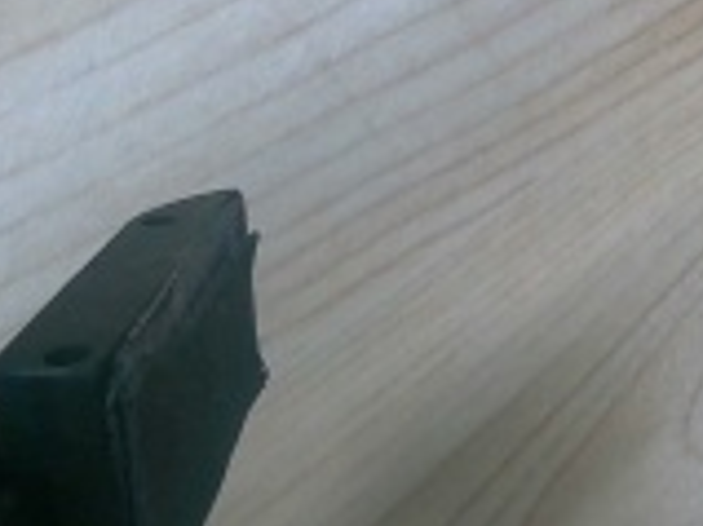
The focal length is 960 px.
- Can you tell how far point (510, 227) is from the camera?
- The camera is 137 mm from point (510, 227).
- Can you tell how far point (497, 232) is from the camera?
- The camera is 137 mm from point (497, 232).
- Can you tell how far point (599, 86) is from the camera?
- The camera is 141 mm from point (599, 86).
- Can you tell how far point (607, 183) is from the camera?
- The camera is 138 mm from point (607, 183).
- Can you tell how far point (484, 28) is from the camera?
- The camera is 143 mm from point (484, 28).
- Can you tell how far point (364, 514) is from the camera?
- The camera is 130 mm from point (364, 514).
